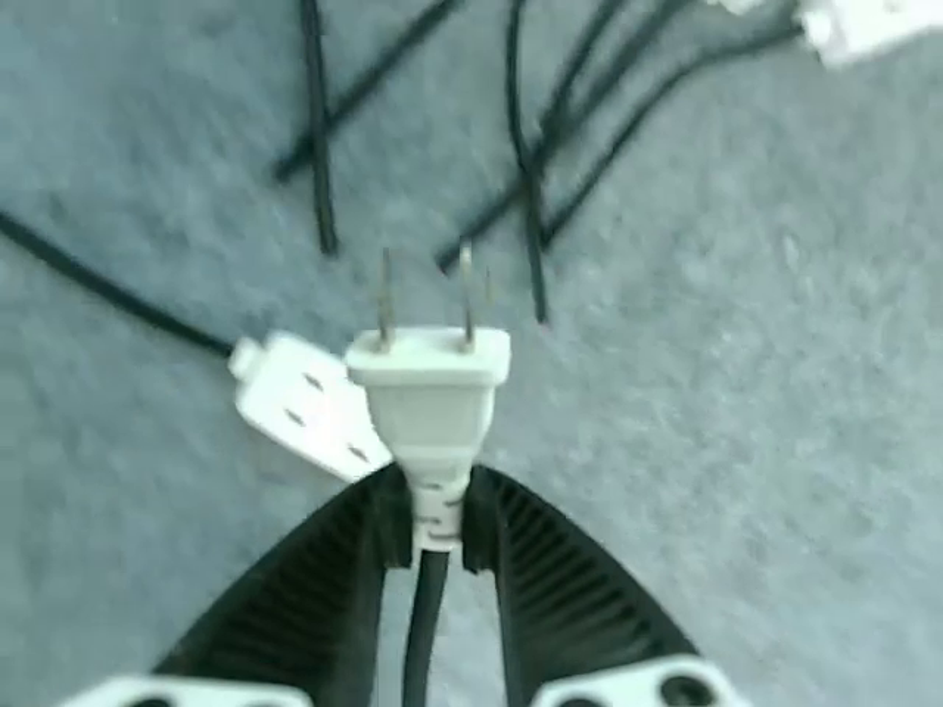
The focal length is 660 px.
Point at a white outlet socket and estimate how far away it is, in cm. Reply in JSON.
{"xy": [301, 402], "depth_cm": 20.5}
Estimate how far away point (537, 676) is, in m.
0.08
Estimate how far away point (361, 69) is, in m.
0.22
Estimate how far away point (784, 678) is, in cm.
24.4
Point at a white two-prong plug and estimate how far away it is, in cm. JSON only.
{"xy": [428, 388], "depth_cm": 10.9}
